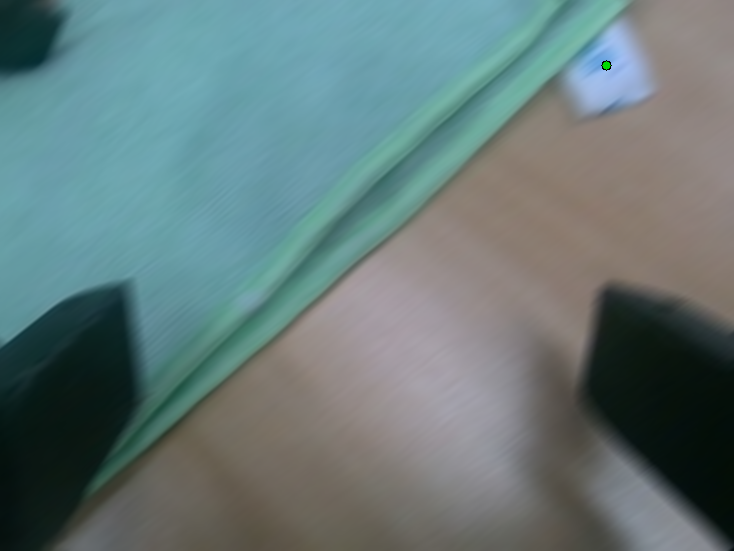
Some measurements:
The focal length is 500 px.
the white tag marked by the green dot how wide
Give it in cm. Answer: 2.4 cm
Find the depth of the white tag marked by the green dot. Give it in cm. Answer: 13.6 cm
